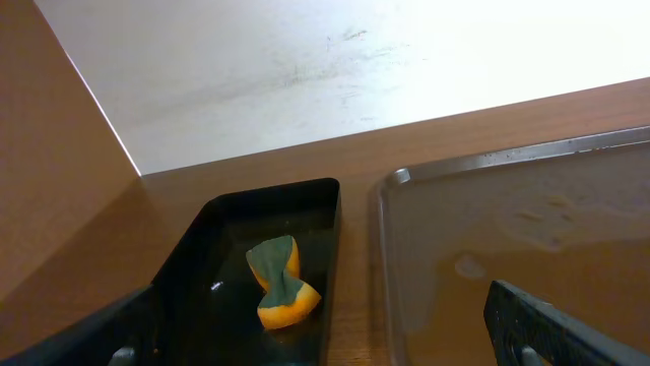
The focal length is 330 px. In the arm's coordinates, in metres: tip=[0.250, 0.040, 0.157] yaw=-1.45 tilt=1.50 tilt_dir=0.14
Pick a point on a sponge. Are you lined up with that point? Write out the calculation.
Sponge: pixel (289, 300)
Where the gripper would land if lowered vertically: below the image
Offset right in the image ~ -0.067 m
Offset up in the image ~ 0.129 m
Image right, in the arm's axes = (cos(yaw), sin(yaw)) = (cos(-1.45), sin(-1.45)) = (0.121, -0.993)
Image up, in the arm's axes = (-sin(yaw), cos(yaw)) = (0.993, 0.121)
Move = offset right * image right + offset up * image up = -0.067 * (0.121, -0.993) + 0.129 * (0.993, 0.121) = (0.120, 0.082) m
Target = tip + move = (0.250, 0.040) + (0.120, 0.082) = (0.370, 0.122) m
Length of the move = sqrt(0.120**2 + 0.082**2) = 0.145 m
Lined up (within 0.02 m)? 0.145 >= 0.02, so no
